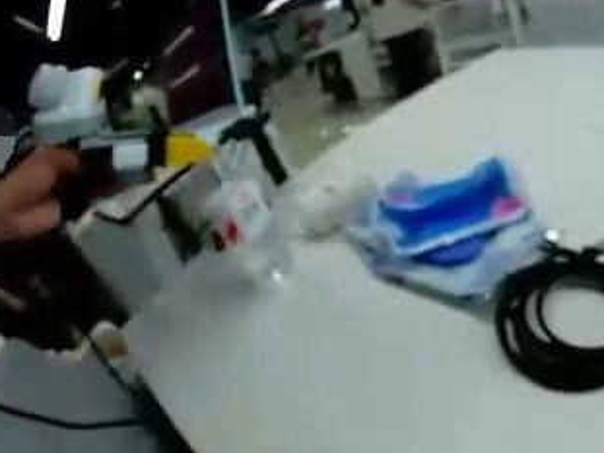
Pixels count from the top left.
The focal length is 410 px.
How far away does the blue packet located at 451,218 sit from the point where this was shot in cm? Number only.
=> 36
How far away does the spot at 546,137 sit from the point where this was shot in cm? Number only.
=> 46
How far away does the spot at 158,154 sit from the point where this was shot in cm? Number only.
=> 36
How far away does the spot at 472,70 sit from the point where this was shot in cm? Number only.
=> 92
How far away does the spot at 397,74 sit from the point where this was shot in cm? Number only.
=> 345
